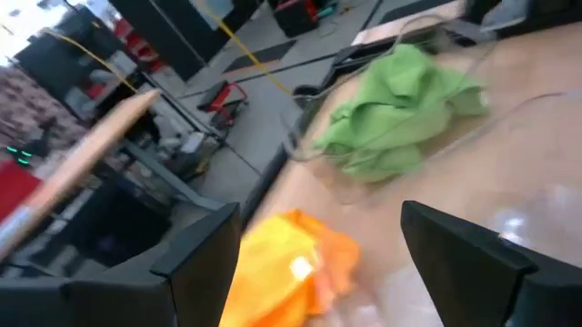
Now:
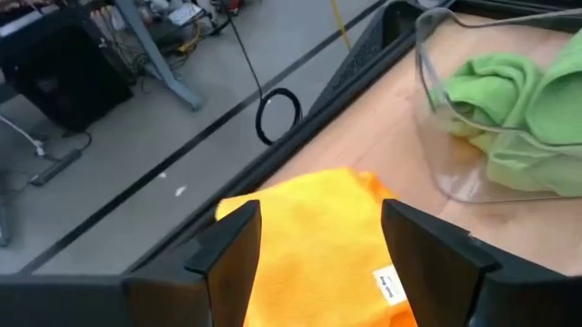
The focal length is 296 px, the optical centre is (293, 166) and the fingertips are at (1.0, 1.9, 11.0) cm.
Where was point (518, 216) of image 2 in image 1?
[384, 198]
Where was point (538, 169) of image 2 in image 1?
[381, 164]
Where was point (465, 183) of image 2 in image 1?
[351, 191]
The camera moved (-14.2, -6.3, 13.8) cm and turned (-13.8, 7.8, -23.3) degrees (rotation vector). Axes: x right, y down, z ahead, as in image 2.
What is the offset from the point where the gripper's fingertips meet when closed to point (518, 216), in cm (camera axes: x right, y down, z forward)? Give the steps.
In image 1: (384, 198)
Lens distortion: small
With the camera's turn undone = (384, 198) rotated by (13.8, -7.8, 23.3) degrees = (337, 153)
Parallax in x = 337 − 518 = -181 px
Pixels from centre = 337 − 293 = 44 px
Depth = (focal length × move right − pixels from centre × move ahead) / parallax = (296 × (-14.2) − 44 × 13.8) / (-181) = (-4203.2 − 607.2) / (-181) = -4810.4 / (-181) = 26.6 cm
Right of the camera ≈ 20.6 cm
Down from the camera ≈ 4.6 cm
From the fingertips = (right, down, depth) − fingertips = (20.6, 4.6, 26.6) − (1.0, 1.9, 11.0) = (19.6, 2.7, 15.6) cm
Between the fingers? no
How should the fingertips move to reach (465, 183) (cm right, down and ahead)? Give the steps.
In image 1: (351, 191)
Lens distortion: small
With the camera's turn undone = (351, 191) rotated by (13.8, -7.8, 23.3) degrees = (311, 134)
Parallax in x = 311 − 465 = -154 px
Pixels from centre = 311 − 293 = 18 px
Depth = (focal length × move right − pixels from centre × move ahead) / parallax = (296 × (-14.2) − 18 × 13.8) / (-154) = (-4203.2 − 248.4) / (-154) = -4451.6 / (-154) = 28.9 cm
Right of the camera ≈ 17.0 cm
Down from the camera ≈ 1.6 cm
From the fingertips = (right, down, depth) − fingertips = (17.0, 1.6, 28.9) − (1.0, 1.9, 11.0) = (16.0, -0.3, 17.9) cm
Between the fingers? no
